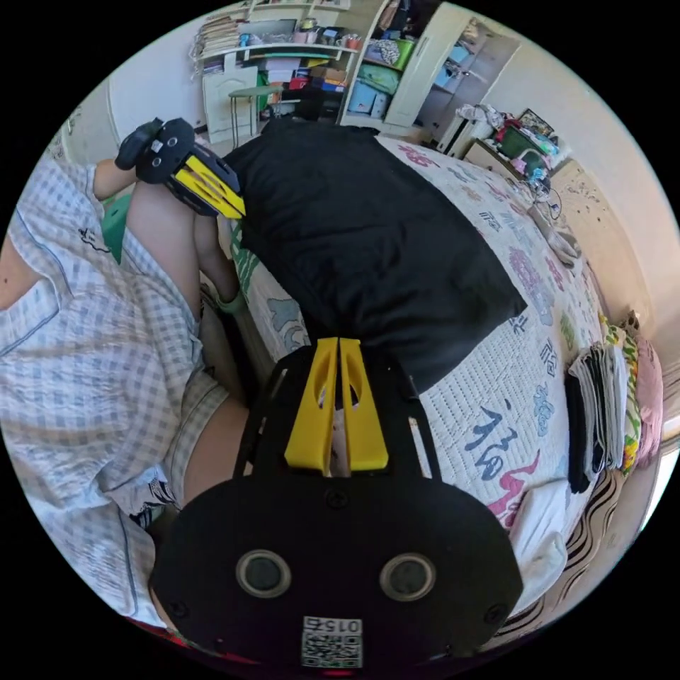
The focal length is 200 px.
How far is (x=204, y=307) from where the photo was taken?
498 mm

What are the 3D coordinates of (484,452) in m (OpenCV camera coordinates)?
(0.175, 0.131, 0.183)

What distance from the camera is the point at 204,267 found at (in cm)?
46.2

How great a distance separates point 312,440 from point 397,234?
262mm

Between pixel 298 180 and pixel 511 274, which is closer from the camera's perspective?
pixel 298 180

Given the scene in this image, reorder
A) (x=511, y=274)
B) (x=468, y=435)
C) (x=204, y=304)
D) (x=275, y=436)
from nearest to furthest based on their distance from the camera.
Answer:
(x=275, y=436)
(x=468, y=435)
(x=511, y=274)
(x=204, y=304)

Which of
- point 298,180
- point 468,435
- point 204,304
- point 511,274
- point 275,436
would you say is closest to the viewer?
point 275,436

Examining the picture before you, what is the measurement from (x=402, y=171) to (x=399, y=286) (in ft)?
0.933

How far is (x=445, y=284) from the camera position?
8.92 inches

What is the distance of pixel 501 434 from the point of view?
194 mm

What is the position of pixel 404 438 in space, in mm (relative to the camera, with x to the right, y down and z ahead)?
(23, 33, 64)

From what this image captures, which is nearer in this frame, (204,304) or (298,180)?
(298,180)

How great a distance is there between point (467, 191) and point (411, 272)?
1.300 ft

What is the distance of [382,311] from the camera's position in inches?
7.99

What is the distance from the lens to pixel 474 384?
20.7 cm

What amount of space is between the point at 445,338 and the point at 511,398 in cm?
15.3

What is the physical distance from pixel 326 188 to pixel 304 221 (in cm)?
7.2

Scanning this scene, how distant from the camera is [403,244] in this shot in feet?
0.759

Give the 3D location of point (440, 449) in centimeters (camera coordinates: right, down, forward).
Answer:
(10.6, 11.0, 17.8)

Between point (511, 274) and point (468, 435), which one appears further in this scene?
point (511, 274)

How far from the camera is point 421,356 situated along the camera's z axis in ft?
0.623

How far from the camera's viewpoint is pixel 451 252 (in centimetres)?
24.7

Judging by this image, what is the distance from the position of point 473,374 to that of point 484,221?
358mm
